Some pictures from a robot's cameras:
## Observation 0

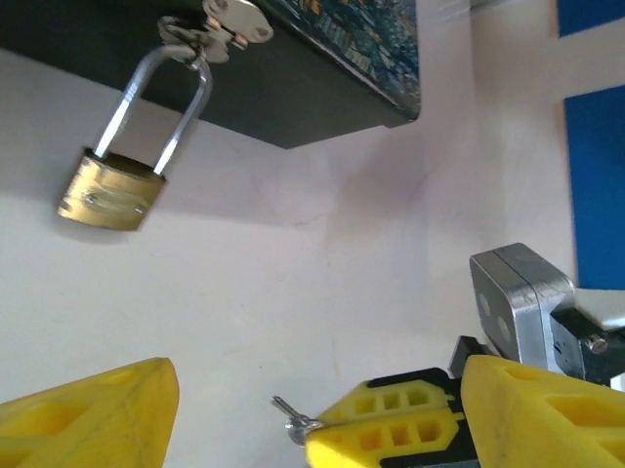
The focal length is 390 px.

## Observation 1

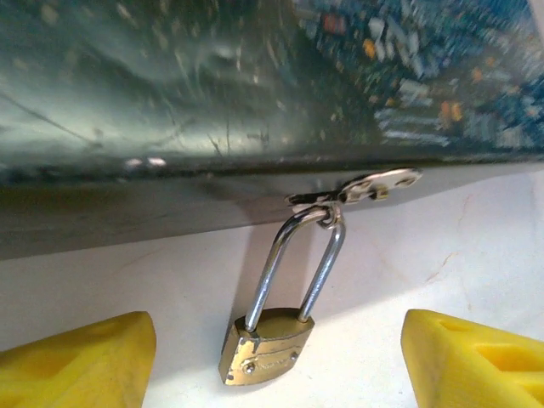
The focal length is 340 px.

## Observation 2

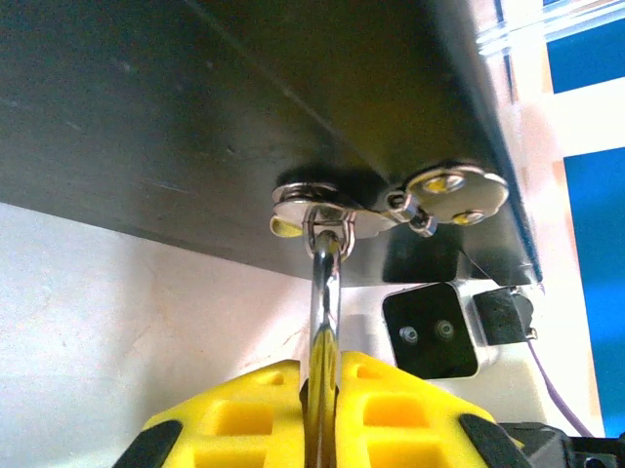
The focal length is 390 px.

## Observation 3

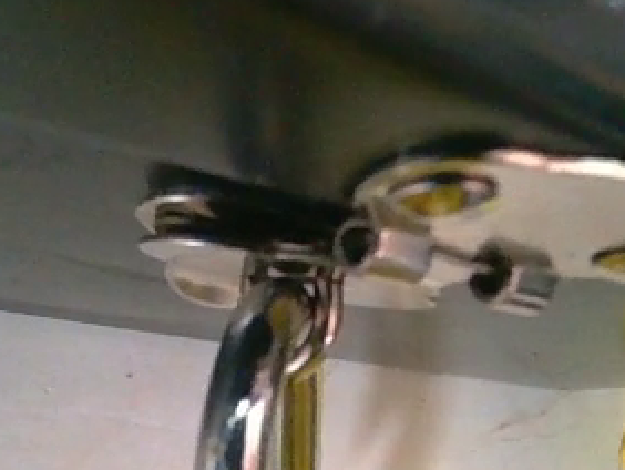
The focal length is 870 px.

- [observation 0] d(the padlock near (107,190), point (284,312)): 129 mm.
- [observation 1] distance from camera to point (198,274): 128 mm.
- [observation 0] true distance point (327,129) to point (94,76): 109 mm.
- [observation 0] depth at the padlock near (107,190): 131 mm.
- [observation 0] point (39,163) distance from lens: 133 mm.
